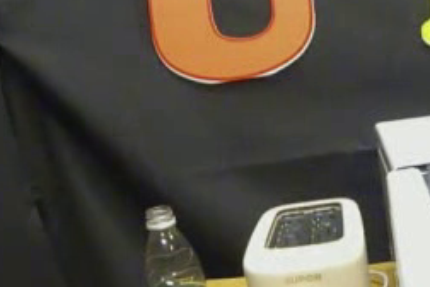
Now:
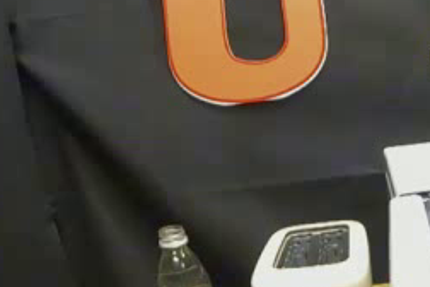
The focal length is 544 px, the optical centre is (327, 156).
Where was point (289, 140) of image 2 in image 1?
[277, 118]
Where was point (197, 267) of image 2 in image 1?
[186, 249]
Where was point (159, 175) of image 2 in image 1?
[145, 156]
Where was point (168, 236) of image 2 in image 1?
[155, 218]
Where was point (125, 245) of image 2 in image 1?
[112, 229]
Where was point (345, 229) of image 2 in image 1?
[338, 207]
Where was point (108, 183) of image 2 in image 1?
[93, 166]
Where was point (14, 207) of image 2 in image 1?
out of view
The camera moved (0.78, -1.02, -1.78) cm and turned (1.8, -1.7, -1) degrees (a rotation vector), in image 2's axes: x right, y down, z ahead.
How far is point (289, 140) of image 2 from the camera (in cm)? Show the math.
In image 1: (277, 118)
Lens distortion: too large to triangulate
Estimated depth ≈ 84.5 cm
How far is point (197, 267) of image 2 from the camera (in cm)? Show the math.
In image 1: (186, 249)
Lens distortion: too large to triangulate
Estimated depth ≈ 51.7 cm
